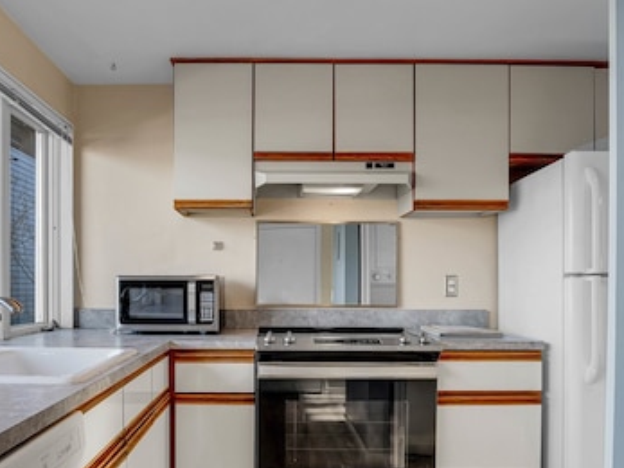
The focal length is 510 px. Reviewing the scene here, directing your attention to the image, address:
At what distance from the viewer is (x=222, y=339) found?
241 centimetres

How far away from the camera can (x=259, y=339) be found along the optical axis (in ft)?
8.01

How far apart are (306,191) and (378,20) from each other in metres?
0.91

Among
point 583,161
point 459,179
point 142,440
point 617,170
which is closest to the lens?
point 617,170

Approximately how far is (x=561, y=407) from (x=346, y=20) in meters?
1.96

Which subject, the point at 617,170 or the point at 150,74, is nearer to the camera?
the point at 617,170

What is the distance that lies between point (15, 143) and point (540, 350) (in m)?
2.68

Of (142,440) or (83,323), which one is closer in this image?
(142,440)

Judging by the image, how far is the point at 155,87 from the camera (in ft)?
9.84

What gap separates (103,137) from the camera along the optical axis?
2.94 meters

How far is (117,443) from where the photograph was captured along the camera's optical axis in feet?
4.77

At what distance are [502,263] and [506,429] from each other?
0.95 meters

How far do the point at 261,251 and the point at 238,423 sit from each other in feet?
3.34

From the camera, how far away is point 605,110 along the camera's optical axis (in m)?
2.88

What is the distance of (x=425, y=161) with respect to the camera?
2727mm

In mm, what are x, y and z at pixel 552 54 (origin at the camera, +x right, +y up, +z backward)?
(1206, 883, -2790)

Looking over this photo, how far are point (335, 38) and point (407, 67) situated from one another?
1.48 feet

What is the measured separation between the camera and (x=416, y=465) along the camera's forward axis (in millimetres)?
2237

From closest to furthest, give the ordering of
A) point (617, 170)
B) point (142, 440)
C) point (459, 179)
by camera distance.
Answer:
point (617, 170) → point (142, 440) → point (459, 179)

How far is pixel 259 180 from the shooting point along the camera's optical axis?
2621 mm

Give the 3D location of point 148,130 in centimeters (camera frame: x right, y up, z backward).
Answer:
(-94, 58, -296)

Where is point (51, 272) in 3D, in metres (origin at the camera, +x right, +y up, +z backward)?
(-1.44, -0.22, -2.73)

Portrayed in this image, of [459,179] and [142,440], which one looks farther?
[459,179]
